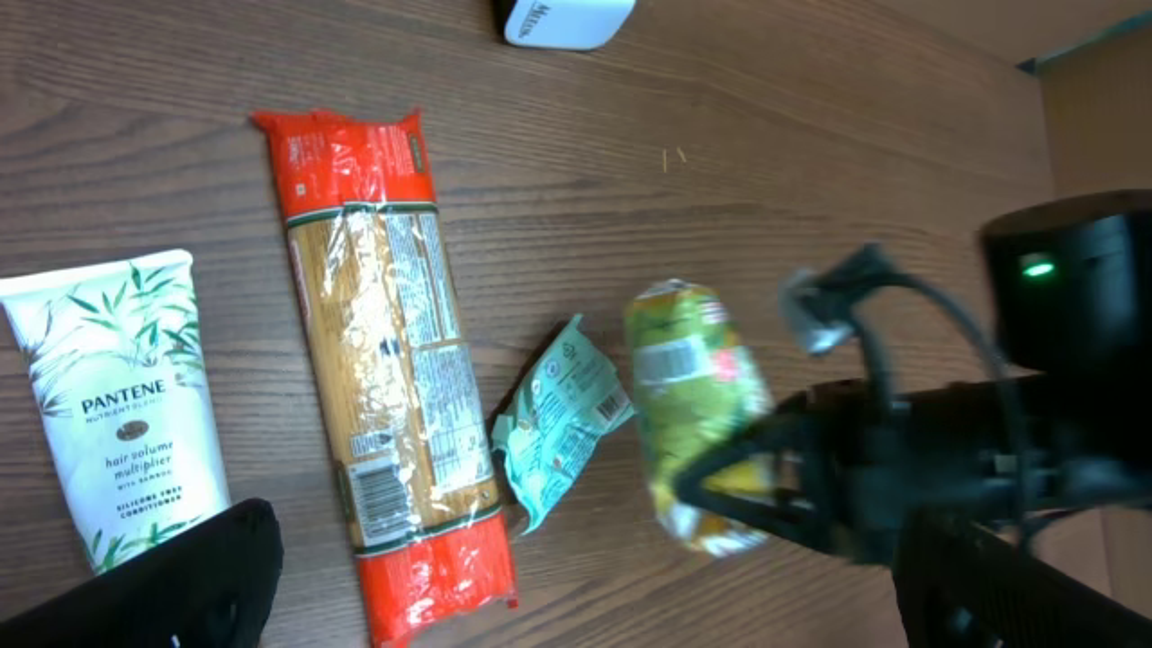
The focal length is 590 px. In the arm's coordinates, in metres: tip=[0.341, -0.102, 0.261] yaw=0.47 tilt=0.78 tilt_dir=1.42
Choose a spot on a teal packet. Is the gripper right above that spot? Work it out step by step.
Teal packet: at (569, 407)
Going straight down, the gripper lands at: (339, 448)
Offset right in the picture ≈ 0.137 m
Offset up in the picture ≈ 0.025 m
Picture right, in the arm's axes = (cos(yaw), sin(yaw)) = (cos(0.47), sin(0.47)) = (0.892, 0.453)
Picture up, in the arm's axes = (-sin(yaw), cos(yaw)) = (-0.453, 0.892)
Move = offset right · picture right + offset up · picture up = 0.137 · (0.892, 0.453) + 0.025 · (-0.453, 0.892) = (0.111, 0.084) m
New position = tip + move = (0.341, -0.102) + (0.111, 0.084) = (0.452, -0.018) m
Distance to move = √(0.111² + 0.084²) = 0.139 m
Lined up (within 0.02 m)? 0.139 ≥ 0.02, so no
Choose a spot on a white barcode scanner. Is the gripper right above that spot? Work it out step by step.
White barcode scanner: at (533, 27)
Going straight down, the gripper lands at: (339, 448)
Offset right in the picture ≈ 0.104 m
Offset up in the picture ≈ 0.282 m
Picture right, in the arm's axes = (cos(yaw), sin(yaw)) = (cos(0.47), sin(0.47)) = (0.892, 0.453)
Picture up, in the arm's axes = (-sin(yaw), cos(yaw)) = (-0.453, 0.892)
Move = offset right · picture right + offset up · picture up = 0.104 · (0.892, 0.453) + 0.282 · (-0.453, 0.892) = (-0.035, 0.299) m
New position = tip + move = (0.341, -0.102) + (-0.035, 0.299) = (0.306, 0.197) m
Distance to move = √((-0.035)² + 0.299²) = 0.301 m
Lined up (within 0.02 m)? 0.301 ≥ 0.02, so no
